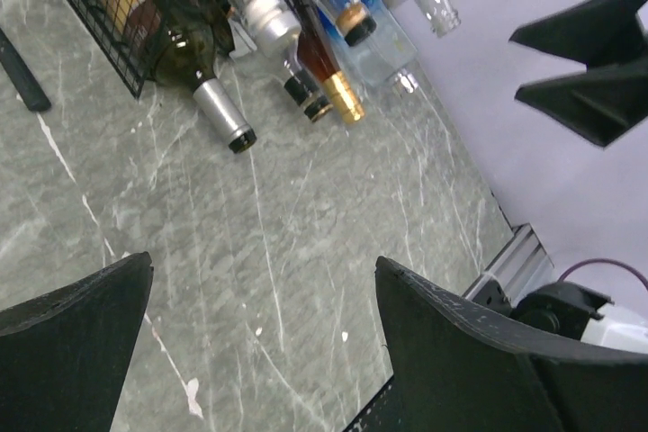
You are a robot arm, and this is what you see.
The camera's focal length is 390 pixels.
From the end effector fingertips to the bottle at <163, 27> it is 0.278 meters.
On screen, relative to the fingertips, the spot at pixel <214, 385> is lower.
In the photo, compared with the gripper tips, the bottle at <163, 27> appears higher.
